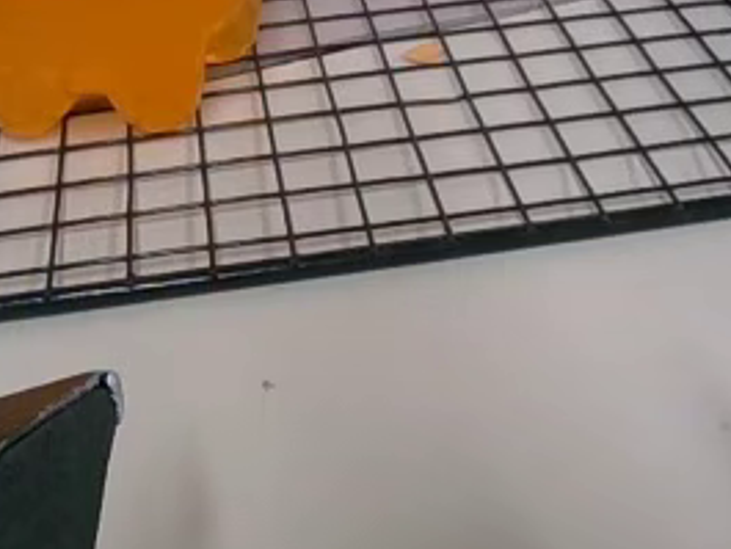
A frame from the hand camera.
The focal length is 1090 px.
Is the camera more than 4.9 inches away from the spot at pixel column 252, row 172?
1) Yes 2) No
1
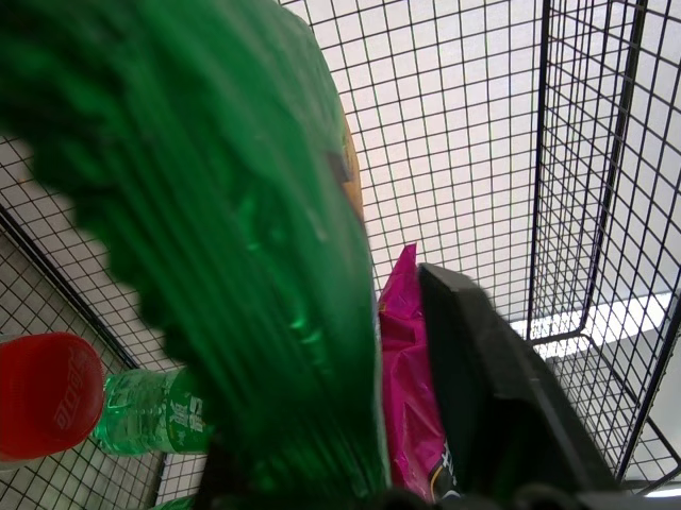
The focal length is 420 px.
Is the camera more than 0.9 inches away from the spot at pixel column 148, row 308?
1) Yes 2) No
1
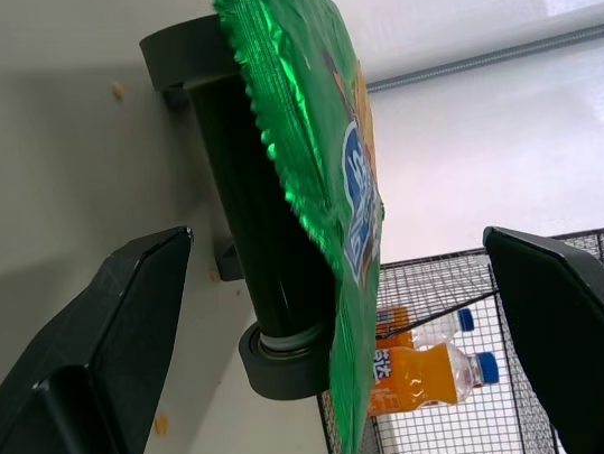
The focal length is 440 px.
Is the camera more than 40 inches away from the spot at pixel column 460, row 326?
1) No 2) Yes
1
